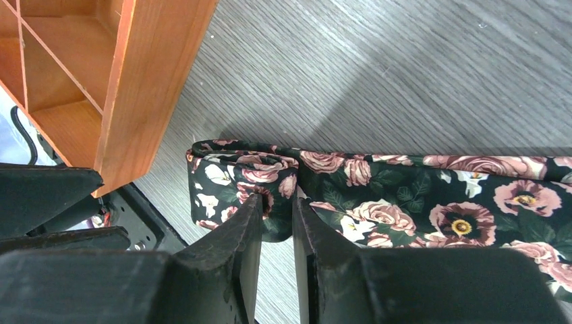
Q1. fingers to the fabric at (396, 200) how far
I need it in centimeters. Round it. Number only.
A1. 6

